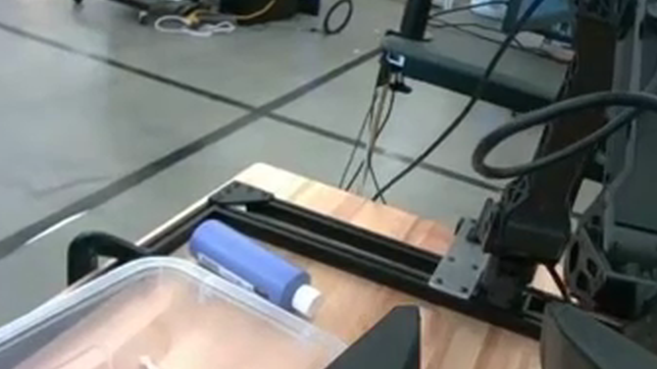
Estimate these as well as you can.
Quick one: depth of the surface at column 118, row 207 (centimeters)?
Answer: 243.7 cm
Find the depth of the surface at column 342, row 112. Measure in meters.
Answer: 3.570 m
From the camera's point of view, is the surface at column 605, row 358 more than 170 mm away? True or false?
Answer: false
